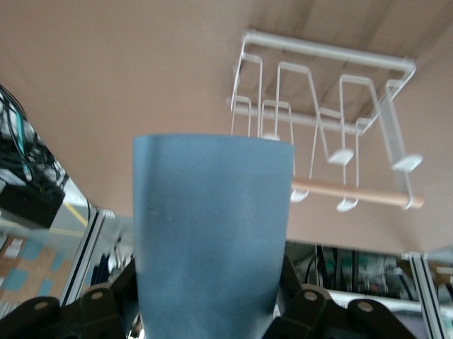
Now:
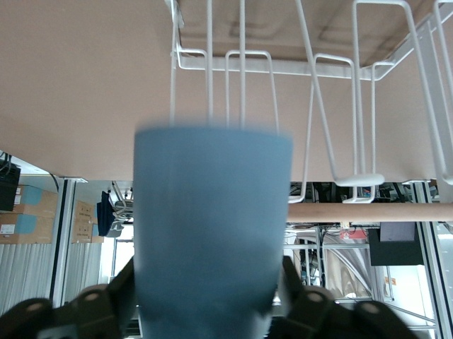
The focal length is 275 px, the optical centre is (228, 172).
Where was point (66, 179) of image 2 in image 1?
[98, 211]
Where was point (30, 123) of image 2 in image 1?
[104, 146]
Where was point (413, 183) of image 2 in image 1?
[411, 257]
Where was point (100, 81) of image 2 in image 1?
[173, 116]
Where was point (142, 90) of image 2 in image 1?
[198, 126]
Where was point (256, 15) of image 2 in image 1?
[284, 81]
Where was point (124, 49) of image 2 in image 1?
[198, 94]
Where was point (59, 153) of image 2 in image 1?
[109, 179]
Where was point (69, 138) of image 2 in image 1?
[124, 164]
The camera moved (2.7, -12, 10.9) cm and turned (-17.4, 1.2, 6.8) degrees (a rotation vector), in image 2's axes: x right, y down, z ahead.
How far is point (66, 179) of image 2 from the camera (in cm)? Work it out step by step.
Same point in image 1: (98, 211)
Lens distortion: small
With the camera's turn undone = (98, 211) rotated by (17.4, -1.2, -6.8) degrees = (92, 143)
Parallax in y = 143 - 179 = -36 px
Pixels from centre = 143 - 172 = -29 px
Depth = (focal length · move down - pixels from centre · move ahead) / parallax = (275 · (-12) - (-29) · 10.9) / (-36) = (-3300 - (-316.1)) / (-36) = -2983.9 / (-36) = 82.9 cm
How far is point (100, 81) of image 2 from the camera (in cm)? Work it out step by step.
Same point in image 1: (173, 116)
Lens distortion: small
With the camera's turn undone = (173, 116) rotated by (17.4, -1.2, -6.8) degrees = (148, 28)
Parallax in y = 28 - 81 = -53 px
Pixels from centre = 28 - 172 = -144 px
Depth = (focal length · move down - pixels from centre · move ahead) / parallax = (275 · (-12) - (-144) · 10.9) / (-53) = (-3300 - (-1569.6)) / (-53) = -1730.4 / (-53) = 32.6 cm
